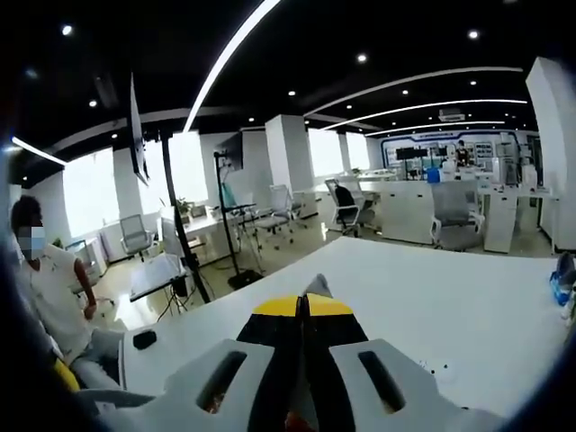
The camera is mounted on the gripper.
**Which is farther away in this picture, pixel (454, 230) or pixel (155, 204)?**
pixel (155, 204)

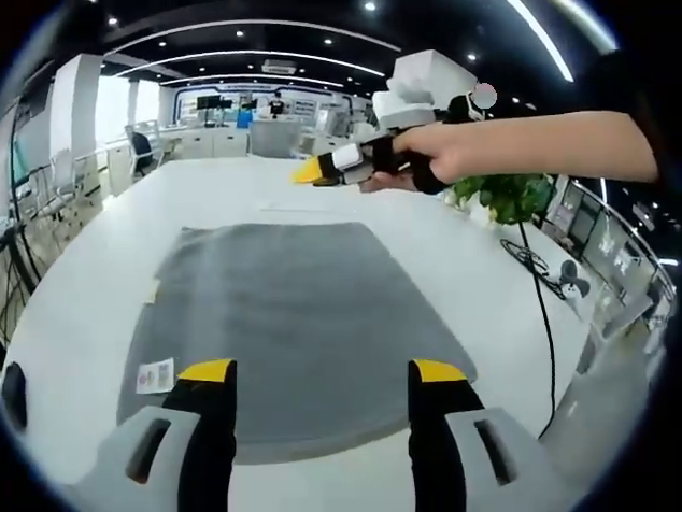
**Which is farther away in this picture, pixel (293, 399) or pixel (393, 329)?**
pixel (393, 329)

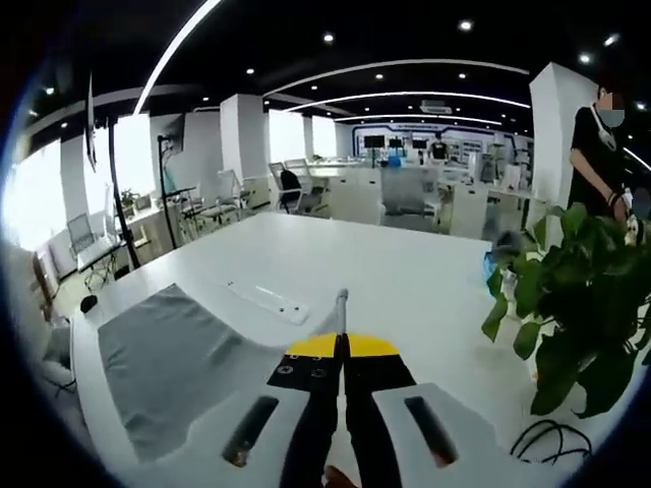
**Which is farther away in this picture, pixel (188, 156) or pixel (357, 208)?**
pixel (188, 156)

